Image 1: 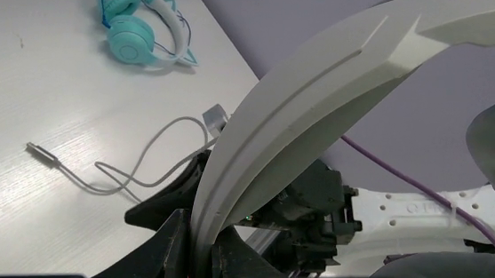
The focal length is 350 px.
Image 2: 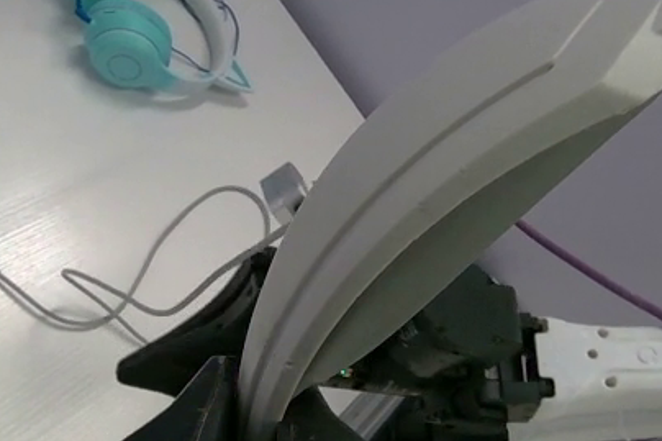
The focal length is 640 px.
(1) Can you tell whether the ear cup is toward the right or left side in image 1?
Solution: Left.
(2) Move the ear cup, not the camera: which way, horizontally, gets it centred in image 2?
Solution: Right.
